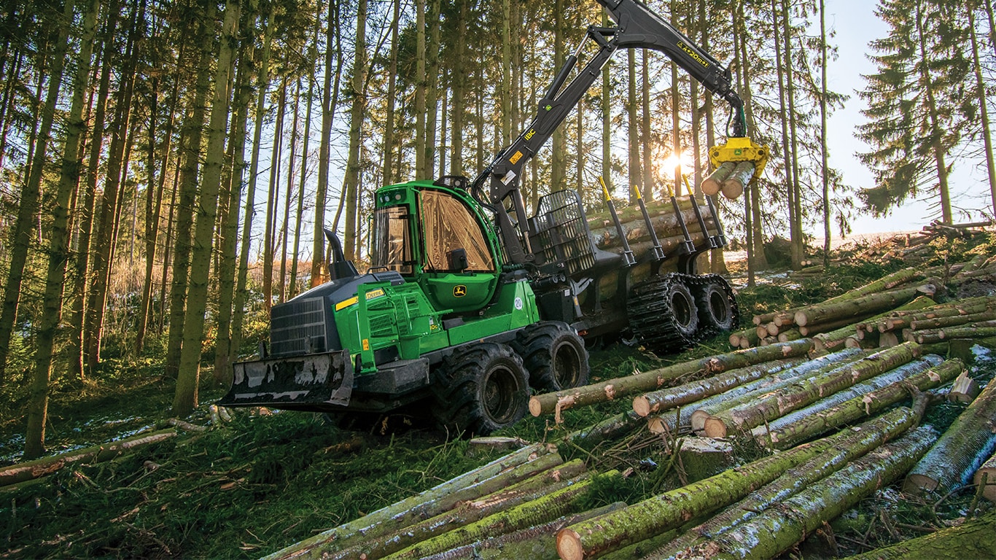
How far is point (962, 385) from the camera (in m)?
4.88
